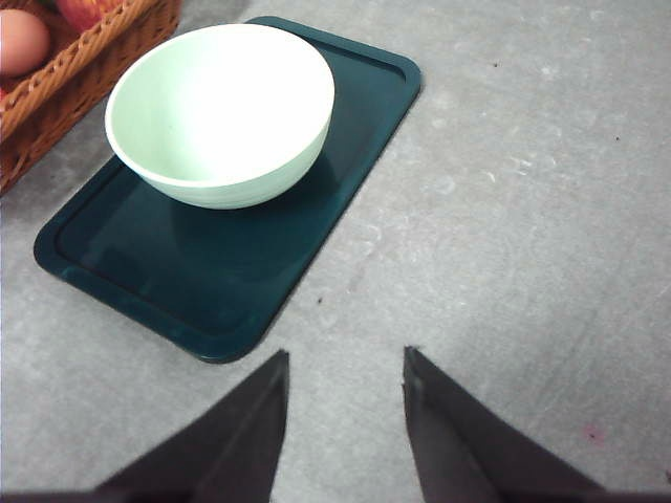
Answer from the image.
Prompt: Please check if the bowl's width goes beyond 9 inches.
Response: No.

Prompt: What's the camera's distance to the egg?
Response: 13.6 inches.

